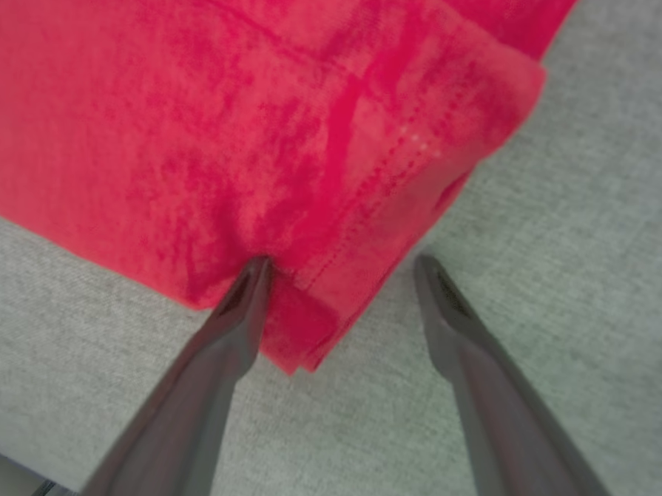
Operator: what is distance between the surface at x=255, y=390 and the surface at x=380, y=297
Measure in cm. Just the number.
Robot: 5.0
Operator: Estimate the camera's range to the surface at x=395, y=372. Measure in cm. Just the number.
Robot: 10.2
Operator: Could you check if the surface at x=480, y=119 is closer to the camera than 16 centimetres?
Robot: yep
